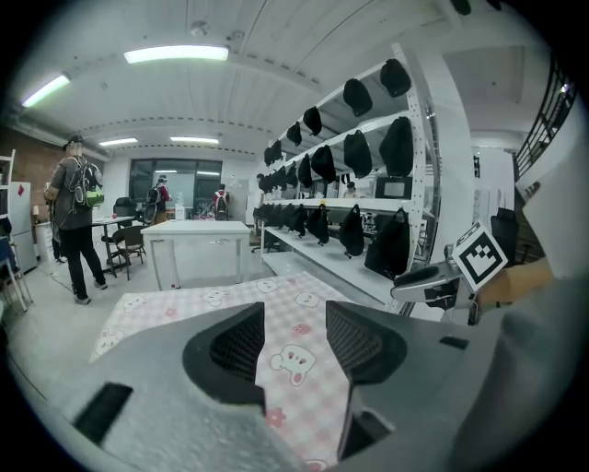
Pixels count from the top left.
Q1. Would pixel (256, 112) be more than 4.4 m from the camera in this shot?
A1. No.

Q2. Given pixel (228, 129) and pixel (199, 270), return the one farther from the camera. Answer in a sentence.
A2. Pixel (228, 129) is the farther one.

Q3. Distance of pixel (224, 251) from the lens? Roughly is fine. Answer in a sentence.
A3. The depth is 2.6 m.

Q4. camera distance: pixel (174, 212) less than pixel (286, 213)?
A4. No.

Q5. For this image, determine the depth of pixel (266, 226). Roughly is fine. Answer in a sentence.
A5. The depth is 1.9 m.

Q6. How much distance lies between pixel (228, 129) and pixel (286, 213), point to point? Roughly is fine. Tell me briefly.
A6. Roughly 3.0 m in a straight line.

Q7. Now find how far pixel (174, 212) is from pixel (224, 251). Roughly is fine. Answer in a sentence.
A7. I'd say 2.5 m.

